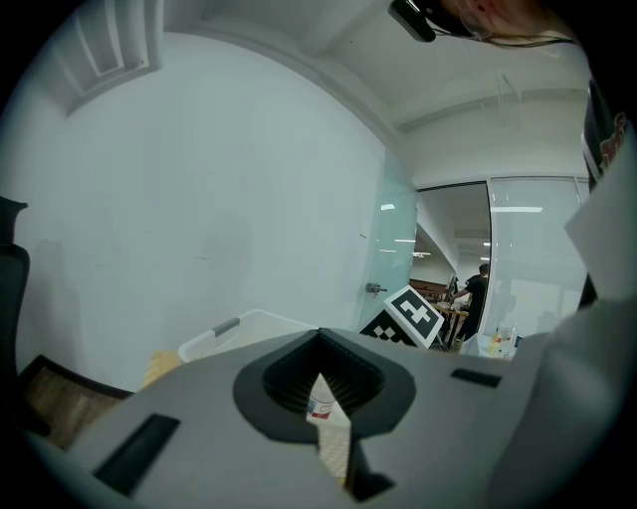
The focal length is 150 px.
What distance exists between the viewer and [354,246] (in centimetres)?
118.5

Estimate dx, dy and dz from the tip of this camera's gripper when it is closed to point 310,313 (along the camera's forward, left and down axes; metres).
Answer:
(0.873, 0.064, 0.347)

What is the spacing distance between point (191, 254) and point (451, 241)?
502.4cm

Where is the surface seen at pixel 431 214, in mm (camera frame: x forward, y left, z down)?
(2530, -2246, -811)

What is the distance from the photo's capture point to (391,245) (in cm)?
143.0

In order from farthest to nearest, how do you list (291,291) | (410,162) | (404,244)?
1. (410,162)
2. (404,244)
3. (291,291)

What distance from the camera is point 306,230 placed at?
36.15 inches

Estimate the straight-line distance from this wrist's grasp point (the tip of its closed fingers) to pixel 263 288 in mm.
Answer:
759

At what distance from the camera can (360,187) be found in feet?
3.871

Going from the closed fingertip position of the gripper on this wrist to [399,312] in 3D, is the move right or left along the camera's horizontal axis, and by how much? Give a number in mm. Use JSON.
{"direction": "right", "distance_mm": 77}

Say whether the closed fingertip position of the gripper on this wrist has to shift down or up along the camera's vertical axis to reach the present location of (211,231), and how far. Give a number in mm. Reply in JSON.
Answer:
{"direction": "up", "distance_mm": 166}

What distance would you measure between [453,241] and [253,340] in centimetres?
499.0

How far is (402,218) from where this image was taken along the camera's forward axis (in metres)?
1.531

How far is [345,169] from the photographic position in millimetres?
1073

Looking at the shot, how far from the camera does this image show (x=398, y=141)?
1884mm

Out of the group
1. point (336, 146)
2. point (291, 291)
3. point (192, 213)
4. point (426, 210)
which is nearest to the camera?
point (192, 213)

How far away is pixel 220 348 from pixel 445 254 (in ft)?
15.100

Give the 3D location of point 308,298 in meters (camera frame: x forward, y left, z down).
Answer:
(0.965, 0.067, 0.289)

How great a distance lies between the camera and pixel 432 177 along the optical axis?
1.589 meters

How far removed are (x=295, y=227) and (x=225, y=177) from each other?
0.460m

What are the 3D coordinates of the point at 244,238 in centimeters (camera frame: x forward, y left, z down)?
(71.4, 37.3, -8.5)

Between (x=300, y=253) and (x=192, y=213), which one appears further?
(x=300, y=253)

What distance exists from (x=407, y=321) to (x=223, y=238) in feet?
2.527

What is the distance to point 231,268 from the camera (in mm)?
686

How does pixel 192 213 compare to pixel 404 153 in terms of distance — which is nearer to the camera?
pixel 192 213

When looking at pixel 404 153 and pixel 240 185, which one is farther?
pixel 404 153

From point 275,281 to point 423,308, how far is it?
772 millimetres
